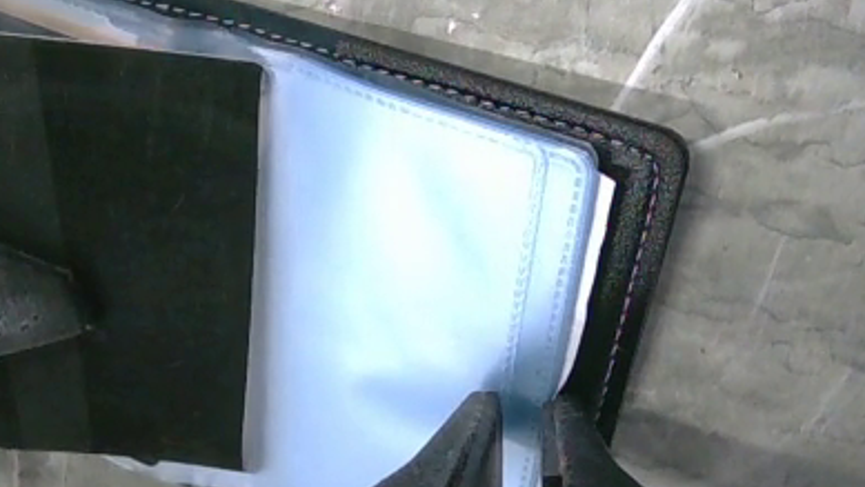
Question: Is the target, the dark card located at <107, 161>, left or right of where the fingers are?
Answer: left

Question: Is the target, the card holder located at <645, 161>, left or right of where the fingers are?
Answer: right

Question: Teleop check — nudging the hand 6 cm forward, would it still be short of the dark card located at <107, 161>? (Y/N)
Answer: N

